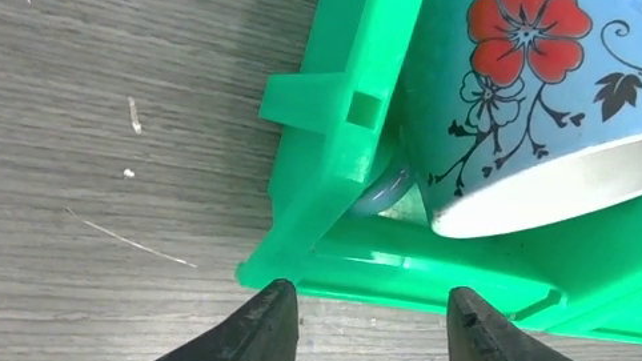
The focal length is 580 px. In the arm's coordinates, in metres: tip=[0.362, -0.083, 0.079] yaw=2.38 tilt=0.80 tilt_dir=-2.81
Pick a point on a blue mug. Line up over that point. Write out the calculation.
Blue mug: pixel (569, 104)
Where the gripper would land: (337, 272)
Offset right in the picture ≈ 0.027 m
Offset up in the picture ≈ 0.047 m
Picture right, in the arm's axes = (cos(yaw), sin(yaw)) = (cos(2.38), sin(2.38)) = (-0.724, 0.690)
Picture up, in the arm's axes = (-sin(yaw), cos(yaw)) = (-0.690, -0.724)
Move = offset right * picture right + offset up * picture up = 0.027 * (-0.724, 0.690) + 0.047 * (-0.690, -0.724) = (-0.052, -0.015) m
Goal = tip + move = (0.362, -0.083) + (-0.052, -0.015) = (0.310, -0.098) m
Distance to move = sqrt((-0.052)^2 + (-0.015)^2) = 0.054 m
Lined up already (within 0.02 m)? 0.054 >= 0.02, so no
